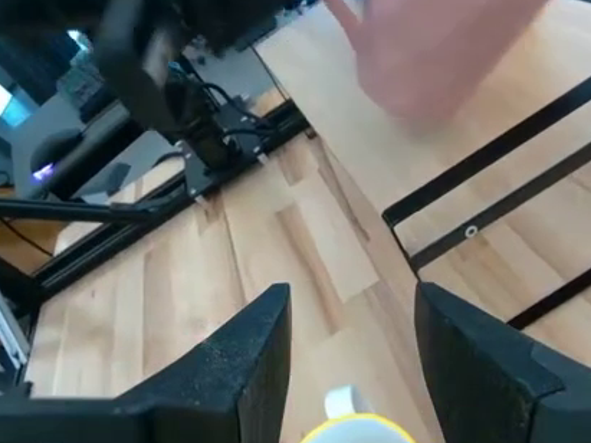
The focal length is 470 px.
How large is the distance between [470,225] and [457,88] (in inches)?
3.12

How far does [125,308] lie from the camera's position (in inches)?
24.13

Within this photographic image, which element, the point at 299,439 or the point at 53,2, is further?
the point at 299,439

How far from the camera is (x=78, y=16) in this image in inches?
9.68

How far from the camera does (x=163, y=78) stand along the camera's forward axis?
0.668 ft

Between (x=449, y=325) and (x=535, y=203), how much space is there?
367 millimetres

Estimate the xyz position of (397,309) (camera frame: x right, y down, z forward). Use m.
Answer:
(0.089, 0.077, 0.402)

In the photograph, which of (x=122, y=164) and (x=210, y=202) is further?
(x=122, y=164)

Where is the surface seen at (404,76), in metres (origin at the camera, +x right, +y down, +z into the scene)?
(0.062, -0.081, 0.258)

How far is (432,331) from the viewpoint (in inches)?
3.61

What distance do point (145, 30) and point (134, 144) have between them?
0.82 meters

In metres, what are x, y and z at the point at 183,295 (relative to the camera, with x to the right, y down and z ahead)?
(-0.135, 0.089, 0.568)

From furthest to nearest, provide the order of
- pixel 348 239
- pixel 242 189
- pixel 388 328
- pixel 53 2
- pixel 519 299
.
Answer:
pixel 242 189 > pixel 348 239 > pixel 388 328 > pixel 519 299 > pixel 53 2

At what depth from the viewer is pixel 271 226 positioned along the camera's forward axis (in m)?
0.57

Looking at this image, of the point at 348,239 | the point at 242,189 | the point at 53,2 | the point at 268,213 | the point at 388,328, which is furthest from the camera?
the point at 242,189

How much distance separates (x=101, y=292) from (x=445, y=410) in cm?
65.6

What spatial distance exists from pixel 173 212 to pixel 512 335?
2.174 feet

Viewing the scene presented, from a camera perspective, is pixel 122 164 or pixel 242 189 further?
pixel 122 164

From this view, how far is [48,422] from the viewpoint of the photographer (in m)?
0.04

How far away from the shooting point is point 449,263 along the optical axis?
1.328ft

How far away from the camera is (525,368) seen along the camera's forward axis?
0.06 m

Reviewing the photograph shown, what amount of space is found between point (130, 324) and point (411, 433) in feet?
1.27

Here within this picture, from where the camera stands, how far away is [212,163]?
675 millimetres
